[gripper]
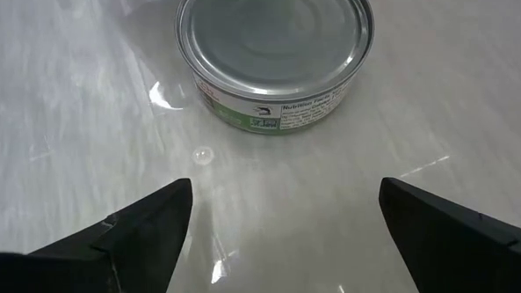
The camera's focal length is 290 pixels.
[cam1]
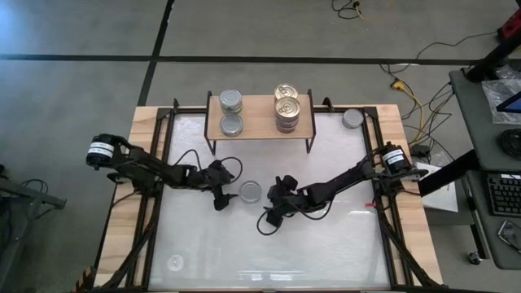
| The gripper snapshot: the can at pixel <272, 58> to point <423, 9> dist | 12.5 cm. |
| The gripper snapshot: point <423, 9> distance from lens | 18.0 cm. |
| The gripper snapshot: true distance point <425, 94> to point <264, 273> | 12.7 cm. |
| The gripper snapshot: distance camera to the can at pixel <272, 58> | 12.4 cm. |
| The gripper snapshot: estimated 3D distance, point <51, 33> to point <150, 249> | 17.0 cm. |
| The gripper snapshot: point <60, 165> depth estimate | 14.2 cm. |
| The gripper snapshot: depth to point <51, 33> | 17.6 cm. |
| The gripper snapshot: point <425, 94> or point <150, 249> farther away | Point <425, 94>. |
